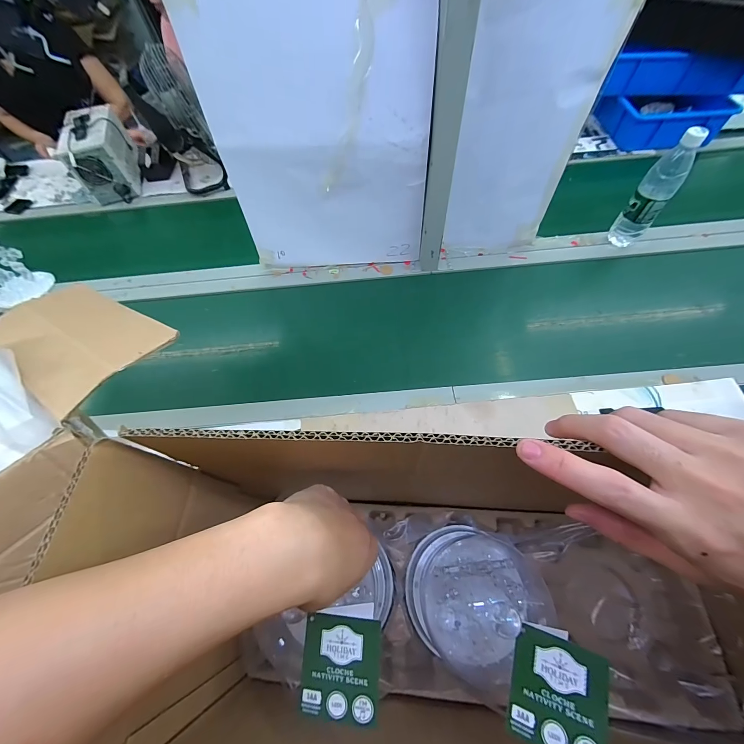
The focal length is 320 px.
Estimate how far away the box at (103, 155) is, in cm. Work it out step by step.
Endpoints: (101, 105), (101, 205)
Real size: about 30.9 cm
Apparent size = 205 - 105 = 100 px
Distance from the camera = focal length * real size / apparent size = 320 * 30.9 / 100 = 98.9 cm
